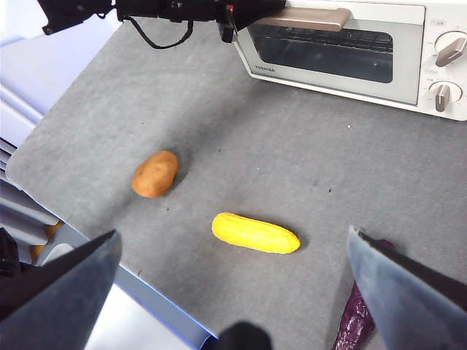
If someone wants the gripper to touch the beige handle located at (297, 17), which way, left or right, should they move it in the camera's view? Answer: Right.
Does the dark purple eggplant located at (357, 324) come after or before the image centre in a left-to-right scan? Answer: After.
If the camera panned left, would the dark purple eggplant's distance from the centre of the view grow? Answer: Yes.
If the gripper's shell got scuffed by the beige handle, which side, right or left in the camera's view, would the scuff most likely be on? Answer: Right.
